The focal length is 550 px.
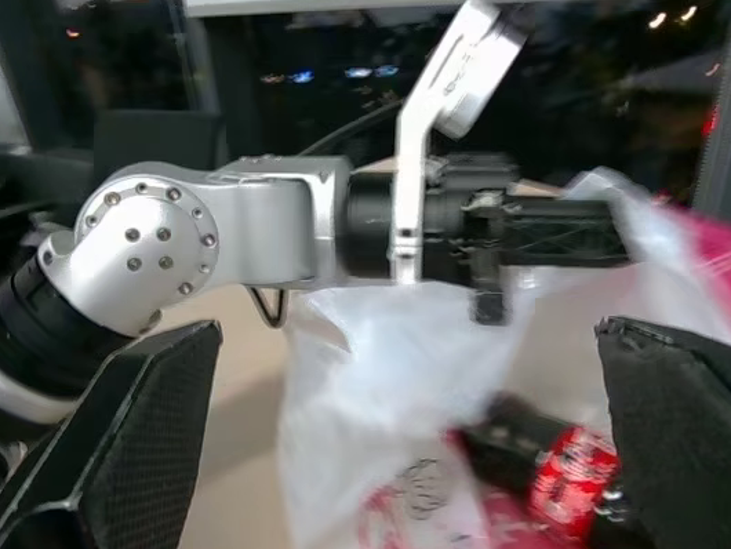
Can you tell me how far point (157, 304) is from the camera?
0.23m

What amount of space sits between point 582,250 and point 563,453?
0.12 m

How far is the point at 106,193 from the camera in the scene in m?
0.21

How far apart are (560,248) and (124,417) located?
176 millimetres

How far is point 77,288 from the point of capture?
0.710ft

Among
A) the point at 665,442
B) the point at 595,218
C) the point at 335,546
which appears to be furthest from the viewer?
the point at 335,546

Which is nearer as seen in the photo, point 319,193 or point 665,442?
point 665,442

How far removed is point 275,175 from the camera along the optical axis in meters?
0.22

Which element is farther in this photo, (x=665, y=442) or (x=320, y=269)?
(x=320, y=269)

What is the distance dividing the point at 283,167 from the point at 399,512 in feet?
0.62

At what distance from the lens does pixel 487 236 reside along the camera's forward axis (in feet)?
0.69

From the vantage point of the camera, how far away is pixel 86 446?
62 millimetres

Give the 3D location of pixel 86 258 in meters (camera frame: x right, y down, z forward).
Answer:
(-0.113, -0.006, 0.216)

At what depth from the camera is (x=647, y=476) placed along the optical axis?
0.282 ft

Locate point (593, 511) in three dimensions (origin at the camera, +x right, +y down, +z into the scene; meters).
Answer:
(0.106, 0.110, 0.253)

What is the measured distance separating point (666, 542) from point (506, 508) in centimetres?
22.0

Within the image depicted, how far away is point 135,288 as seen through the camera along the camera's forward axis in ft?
0.72

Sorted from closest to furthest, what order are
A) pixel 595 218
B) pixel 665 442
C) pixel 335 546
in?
pixel 665 442
pixel 595 218
pixel 335 546

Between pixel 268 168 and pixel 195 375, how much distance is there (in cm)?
15.4

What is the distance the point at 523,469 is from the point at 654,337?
8.49 inches

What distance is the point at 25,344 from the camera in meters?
0.22

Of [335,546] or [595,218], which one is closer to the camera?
[595,218]

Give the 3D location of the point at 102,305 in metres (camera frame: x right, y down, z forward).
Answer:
(-0.108, 0.013, 0.219)
